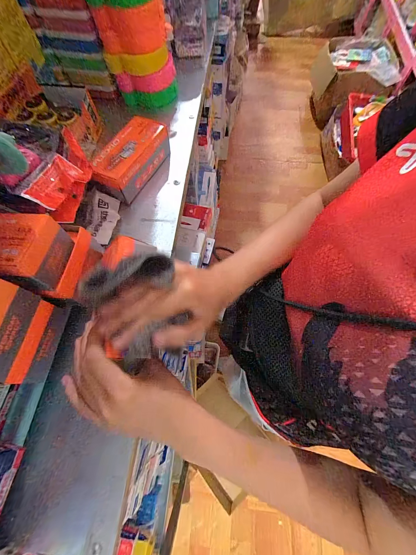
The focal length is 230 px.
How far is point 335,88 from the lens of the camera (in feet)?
5.187

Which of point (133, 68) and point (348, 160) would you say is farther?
point (348, 160)

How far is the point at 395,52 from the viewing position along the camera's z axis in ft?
5.387

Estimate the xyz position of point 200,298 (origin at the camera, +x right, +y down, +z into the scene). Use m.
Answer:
(-0.007, 0.021, 0.234)

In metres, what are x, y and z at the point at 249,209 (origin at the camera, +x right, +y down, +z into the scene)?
(0.298, -0.484, 1.667)

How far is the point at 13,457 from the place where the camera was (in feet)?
0.680

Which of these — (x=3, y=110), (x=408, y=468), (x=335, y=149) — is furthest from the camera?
(x=335, y=149)

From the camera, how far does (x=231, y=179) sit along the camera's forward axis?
172.4 cm

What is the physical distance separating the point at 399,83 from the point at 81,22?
2.007 m

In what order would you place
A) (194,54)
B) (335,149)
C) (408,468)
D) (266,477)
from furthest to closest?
1. (335,149)
2. (194,54)
3. (266,477)
4. (408,468)

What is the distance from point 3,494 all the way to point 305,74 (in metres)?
2.955

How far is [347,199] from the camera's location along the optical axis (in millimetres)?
205

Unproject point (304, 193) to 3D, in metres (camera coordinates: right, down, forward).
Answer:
(0.692, -0.603, 1.677)

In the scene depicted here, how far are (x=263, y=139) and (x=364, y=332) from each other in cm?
203.9

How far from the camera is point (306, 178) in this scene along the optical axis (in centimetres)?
173.3

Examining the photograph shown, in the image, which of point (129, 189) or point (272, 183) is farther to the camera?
point (272, 183)

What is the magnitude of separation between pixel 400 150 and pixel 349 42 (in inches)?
93.21

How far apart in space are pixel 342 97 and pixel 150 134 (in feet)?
6.259

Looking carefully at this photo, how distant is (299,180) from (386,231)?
178.3cm

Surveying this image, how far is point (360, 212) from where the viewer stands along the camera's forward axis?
0.192 meters

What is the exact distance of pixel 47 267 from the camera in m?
0.234

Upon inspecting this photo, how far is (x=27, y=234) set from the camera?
202 mm
